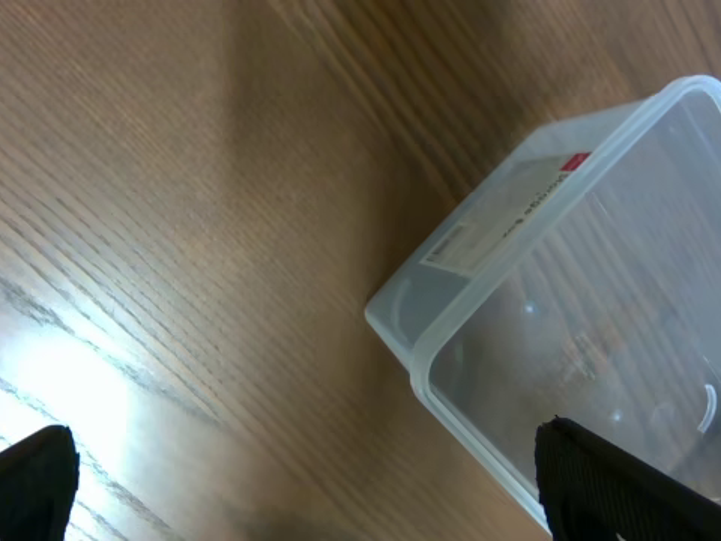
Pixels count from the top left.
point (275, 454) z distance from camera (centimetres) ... 29
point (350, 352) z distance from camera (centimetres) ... 29
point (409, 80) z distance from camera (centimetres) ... 28
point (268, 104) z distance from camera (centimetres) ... 25
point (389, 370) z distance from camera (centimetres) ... 31
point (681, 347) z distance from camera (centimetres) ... 38
